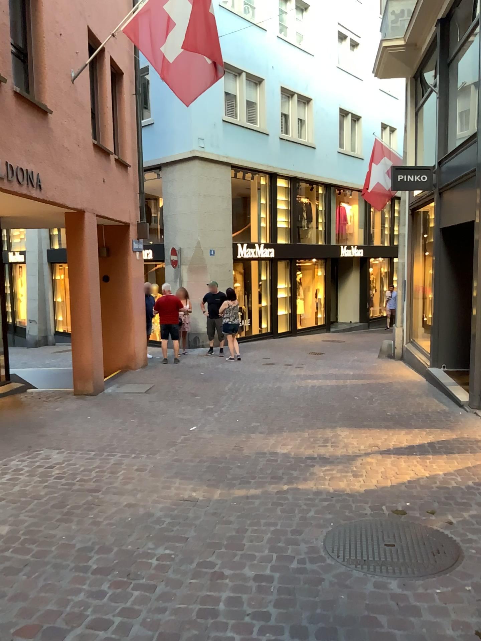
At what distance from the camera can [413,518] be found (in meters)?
3.19

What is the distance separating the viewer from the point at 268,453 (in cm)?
464

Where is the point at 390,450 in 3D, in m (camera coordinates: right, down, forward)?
(1.30, 1.18, 4.61)

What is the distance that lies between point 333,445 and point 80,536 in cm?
254

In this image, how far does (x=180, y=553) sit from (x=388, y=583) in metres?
1.04

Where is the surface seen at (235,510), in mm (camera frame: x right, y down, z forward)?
(-25, 1244, 3371)

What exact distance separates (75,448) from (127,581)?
2374 millimetres

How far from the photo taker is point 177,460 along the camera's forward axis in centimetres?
443

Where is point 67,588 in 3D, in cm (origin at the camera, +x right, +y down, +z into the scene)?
(-78, 125, 243)

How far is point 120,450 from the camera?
15.3 feet

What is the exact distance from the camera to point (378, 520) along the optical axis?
3184 mm

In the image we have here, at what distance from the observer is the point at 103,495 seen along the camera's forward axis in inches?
141

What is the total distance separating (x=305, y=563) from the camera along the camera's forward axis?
2.68 meters

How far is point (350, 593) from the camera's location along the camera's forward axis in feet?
7.81

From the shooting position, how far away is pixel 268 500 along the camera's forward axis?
354 cm
